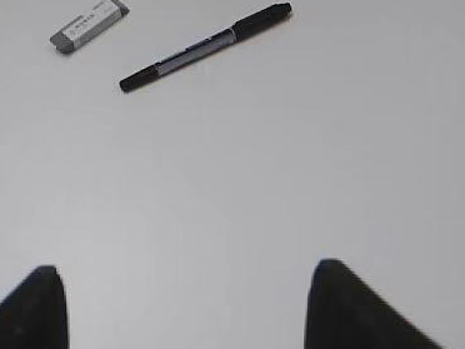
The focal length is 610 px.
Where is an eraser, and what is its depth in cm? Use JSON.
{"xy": [90, 26], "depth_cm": 44.3}
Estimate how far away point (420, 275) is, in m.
0.346
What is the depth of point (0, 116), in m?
0.418
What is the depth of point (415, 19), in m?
0.442
